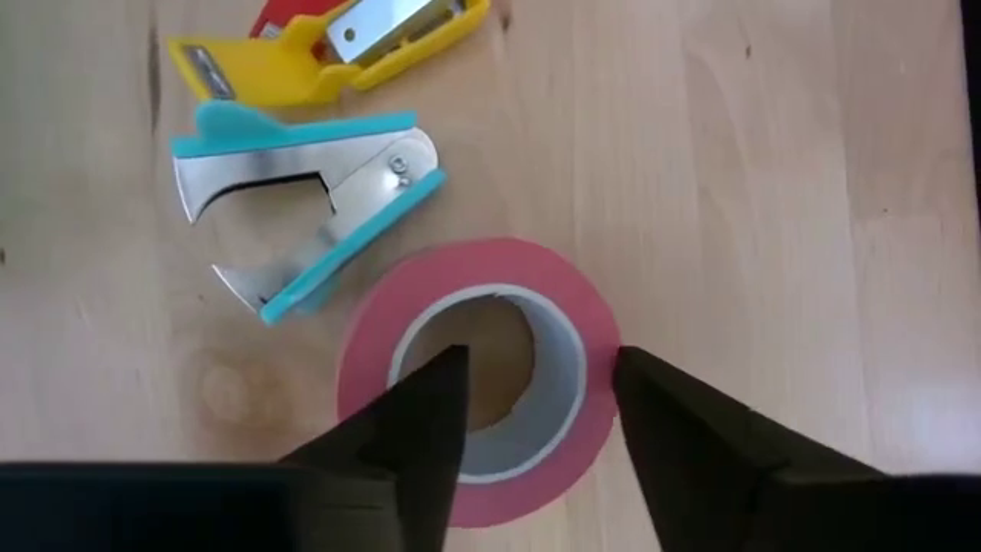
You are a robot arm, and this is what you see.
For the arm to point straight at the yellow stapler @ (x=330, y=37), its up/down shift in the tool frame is 70 mm up.
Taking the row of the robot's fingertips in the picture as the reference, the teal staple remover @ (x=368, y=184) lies above it.
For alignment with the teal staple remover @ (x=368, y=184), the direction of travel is left.
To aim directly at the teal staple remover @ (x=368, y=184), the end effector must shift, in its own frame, up.
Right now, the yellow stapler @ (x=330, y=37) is 91 mm from the gripper tips.
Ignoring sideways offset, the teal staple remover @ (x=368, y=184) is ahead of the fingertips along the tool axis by 24 mm.
